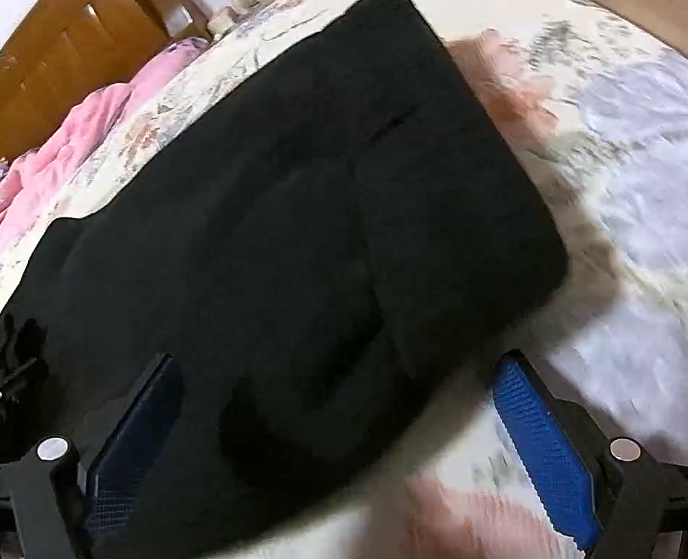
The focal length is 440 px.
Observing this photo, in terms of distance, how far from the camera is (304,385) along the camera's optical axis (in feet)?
0.44

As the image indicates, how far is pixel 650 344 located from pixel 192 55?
158.9 cm

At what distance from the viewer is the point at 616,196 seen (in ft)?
0.41

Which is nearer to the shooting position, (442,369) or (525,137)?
(442,369)

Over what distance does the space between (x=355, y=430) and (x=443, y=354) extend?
0.112 ft

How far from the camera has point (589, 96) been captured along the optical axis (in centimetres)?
15.0

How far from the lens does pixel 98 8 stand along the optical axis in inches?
52.59

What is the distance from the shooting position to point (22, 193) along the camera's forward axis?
4.101 feet

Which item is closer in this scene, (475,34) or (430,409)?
(430,409)

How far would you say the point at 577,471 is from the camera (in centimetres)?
6.6

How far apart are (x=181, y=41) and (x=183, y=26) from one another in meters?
0.15

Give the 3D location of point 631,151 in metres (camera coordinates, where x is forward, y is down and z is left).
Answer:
(0.128, -0.043, -0.102)

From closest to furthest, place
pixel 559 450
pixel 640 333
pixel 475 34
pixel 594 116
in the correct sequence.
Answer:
pixel 559 450 < pixel 640 333 < pixel 594 116 < pixel 475 34

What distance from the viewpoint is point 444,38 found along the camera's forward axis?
0.23m

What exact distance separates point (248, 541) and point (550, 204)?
0.15 metres

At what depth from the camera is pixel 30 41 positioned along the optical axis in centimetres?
138.1

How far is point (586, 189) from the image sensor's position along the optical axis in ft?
0.43

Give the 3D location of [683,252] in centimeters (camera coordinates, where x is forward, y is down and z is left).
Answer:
(10.5, -0.6, -10.2)

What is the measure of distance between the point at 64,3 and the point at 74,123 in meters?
0.56

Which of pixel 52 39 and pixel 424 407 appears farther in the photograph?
pixel 52 39

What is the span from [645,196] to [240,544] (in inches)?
7.09

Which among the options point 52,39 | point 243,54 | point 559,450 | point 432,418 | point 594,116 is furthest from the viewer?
point 52,39

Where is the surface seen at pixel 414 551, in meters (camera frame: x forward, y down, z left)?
(0.105, 0.075, -0.019)
